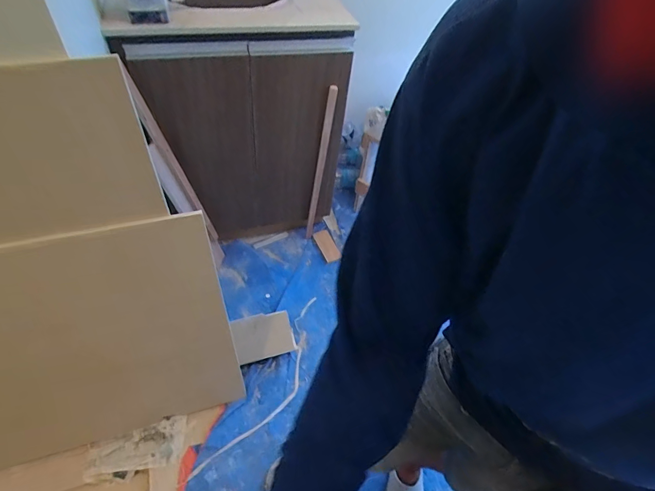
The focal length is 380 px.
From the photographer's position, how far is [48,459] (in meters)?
1.123

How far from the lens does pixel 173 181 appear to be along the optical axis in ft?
3.989

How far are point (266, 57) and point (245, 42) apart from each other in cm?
7.2

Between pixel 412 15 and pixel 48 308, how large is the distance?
147.8 centimetres

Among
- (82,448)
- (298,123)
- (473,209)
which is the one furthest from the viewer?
(298,123)

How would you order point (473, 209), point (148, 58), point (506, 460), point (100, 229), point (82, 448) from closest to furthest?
point (473, 209), point (506, 460), point (100, 229), point (148, 58), point (82, 448)

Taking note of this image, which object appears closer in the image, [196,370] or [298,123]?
[196,370]

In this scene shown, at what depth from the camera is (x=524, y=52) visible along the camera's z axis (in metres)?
0.187

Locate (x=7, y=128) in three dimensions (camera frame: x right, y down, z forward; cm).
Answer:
(-64.2, -23.4, 76.1)

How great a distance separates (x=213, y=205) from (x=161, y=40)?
746 millimetres

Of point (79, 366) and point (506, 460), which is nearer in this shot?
point (506, 460)

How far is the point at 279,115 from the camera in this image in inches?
55.62

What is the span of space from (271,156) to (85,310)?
0.929 meters

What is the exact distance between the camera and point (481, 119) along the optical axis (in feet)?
0.664

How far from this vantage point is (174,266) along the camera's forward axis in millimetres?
943

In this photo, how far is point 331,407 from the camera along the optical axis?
370mm

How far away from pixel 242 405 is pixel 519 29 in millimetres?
1263

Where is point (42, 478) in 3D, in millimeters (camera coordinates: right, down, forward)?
(-834, 682, 1106)

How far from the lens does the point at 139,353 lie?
1.030m

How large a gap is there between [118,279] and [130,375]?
1.056ft

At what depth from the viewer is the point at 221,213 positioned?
1.703 metres

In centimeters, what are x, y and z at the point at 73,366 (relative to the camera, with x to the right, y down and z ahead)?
(-65.1, 31.1, 96.9)
